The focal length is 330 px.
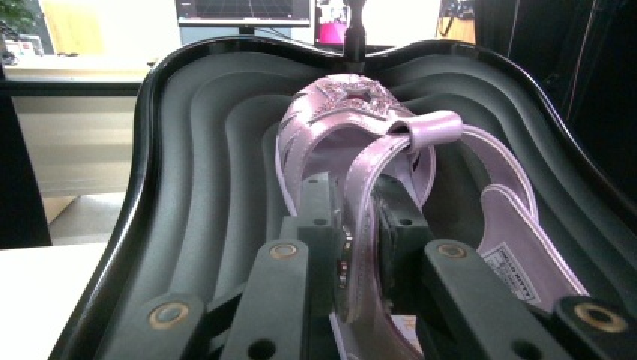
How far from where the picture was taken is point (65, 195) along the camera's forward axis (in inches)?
44.66

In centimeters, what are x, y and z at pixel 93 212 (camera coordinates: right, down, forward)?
(-109.4, 15.5, 157.3)

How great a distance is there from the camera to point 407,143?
0.094m

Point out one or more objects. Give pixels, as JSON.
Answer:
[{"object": "purple sandal", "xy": [353, 126]}]

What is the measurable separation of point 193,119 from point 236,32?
1.462m

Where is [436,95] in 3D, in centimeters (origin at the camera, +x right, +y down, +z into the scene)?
(8.4, -6.1, 23.4)

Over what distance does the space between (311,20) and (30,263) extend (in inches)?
55.51

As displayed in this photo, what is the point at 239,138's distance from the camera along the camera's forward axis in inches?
7.54

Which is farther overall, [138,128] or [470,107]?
[470,107]

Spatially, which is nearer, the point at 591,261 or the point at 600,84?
the point at 591,261

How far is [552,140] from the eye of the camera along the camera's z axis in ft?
0.696

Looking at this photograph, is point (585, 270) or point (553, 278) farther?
point (585, 270)

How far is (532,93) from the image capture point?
237 millimetres

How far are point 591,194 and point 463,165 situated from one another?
70 mm

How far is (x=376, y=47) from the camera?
1.551 meters

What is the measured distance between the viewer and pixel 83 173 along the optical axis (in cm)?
110.1

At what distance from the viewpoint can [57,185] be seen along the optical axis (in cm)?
110.1

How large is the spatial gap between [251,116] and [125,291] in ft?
0.386
